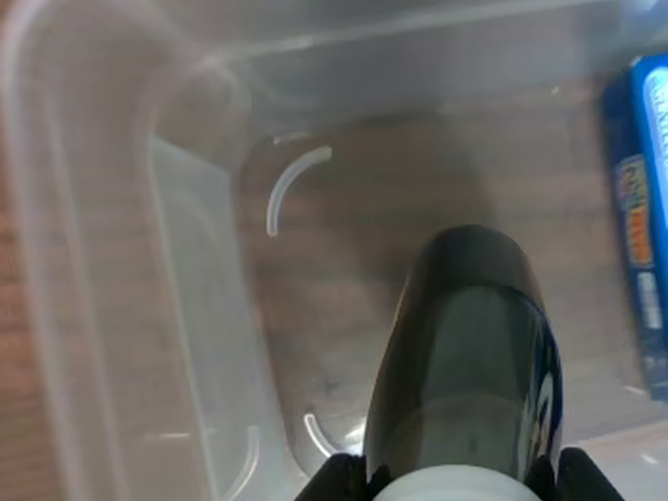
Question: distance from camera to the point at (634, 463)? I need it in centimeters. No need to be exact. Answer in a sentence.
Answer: The z-distance from the camera to the point at (634, 463) is 19 centimeters.

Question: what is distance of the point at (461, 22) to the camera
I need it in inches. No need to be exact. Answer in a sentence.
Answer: From where the picture was taken, the point at (461, 22) is about 8 inches away.

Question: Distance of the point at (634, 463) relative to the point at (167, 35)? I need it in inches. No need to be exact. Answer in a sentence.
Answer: The vector from the point at (167, 35) to the point at (634, 463) has a length of 8 inches.

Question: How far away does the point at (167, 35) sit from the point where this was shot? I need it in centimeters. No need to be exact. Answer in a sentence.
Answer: The camera sees the point at (167, 35) at a depth of 20 centimeters.

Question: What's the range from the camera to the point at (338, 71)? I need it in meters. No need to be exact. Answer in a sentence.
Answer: The z-distance from the camera to the point at (338, 71) is 0.20 meters.

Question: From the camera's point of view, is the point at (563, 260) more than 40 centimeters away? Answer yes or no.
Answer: no

